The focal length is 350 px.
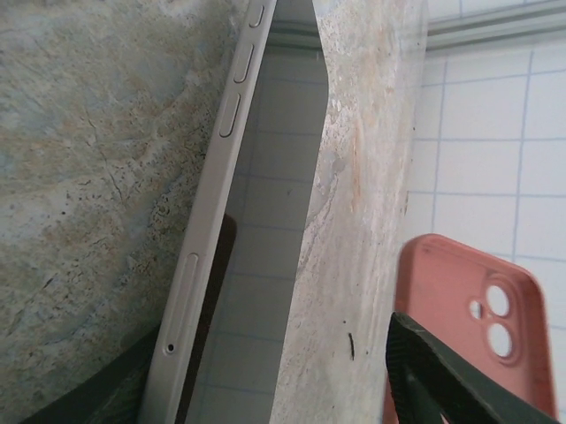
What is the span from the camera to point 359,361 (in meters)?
0.26

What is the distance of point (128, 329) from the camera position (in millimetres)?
84

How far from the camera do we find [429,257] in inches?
5.61

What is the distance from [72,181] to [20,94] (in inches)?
0.70

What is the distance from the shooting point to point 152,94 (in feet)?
0.28

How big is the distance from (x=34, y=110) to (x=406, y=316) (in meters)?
0.09

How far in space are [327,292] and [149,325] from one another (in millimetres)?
124

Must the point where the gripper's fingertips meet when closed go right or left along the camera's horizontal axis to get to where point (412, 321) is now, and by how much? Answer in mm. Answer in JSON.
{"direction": "right", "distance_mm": 31}

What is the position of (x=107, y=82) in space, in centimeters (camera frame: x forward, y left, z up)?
(7.5, 3.8, 2.9)

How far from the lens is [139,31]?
81 millimetres

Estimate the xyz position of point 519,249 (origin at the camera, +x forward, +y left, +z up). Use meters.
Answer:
(0.384, -0.266, -0.040)

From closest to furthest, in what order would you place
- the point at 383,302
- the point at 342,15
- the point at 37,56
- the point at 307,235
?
the point at 37,56 < the point at 307,235 < the point at 342,15 < the point at 383,302

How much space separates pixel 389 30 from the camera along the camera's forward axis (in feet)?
0.90

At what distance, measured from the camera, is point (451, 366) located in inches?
2.53

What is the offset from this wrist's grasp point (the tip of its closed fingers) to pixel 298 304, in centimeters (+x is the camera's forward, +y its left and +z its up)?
(6.9, -0.6, -1.0)

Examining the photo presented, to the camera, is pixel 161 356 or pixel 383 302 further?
pixel 383 302

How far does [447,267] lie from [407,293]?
2.4cm

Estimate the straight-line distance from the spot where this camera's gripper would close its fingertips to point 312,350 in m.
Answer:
0.10

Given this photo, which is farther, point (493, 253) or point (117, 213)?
point (493, 253)

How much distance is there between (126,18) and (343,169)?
0.481 ft

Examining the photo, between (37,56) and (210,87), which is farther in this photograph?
(210,87)

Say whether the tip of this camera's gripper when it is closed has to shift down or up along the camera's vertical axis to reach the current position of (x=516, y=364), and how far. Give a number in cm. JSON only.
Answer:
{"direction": "down", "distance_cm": 3.0}

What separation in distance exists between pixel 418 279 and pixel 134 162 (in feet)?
0.37

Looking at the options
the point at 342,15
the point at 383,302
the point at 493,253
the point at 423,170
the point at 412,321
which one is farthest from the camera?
the point at 423,170

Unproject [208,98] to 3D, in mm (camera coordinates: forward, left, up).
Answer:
(102, 22, 34)

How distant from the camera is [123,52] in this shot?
77mm

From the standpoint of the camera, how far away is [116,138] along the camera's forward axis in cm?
7.7
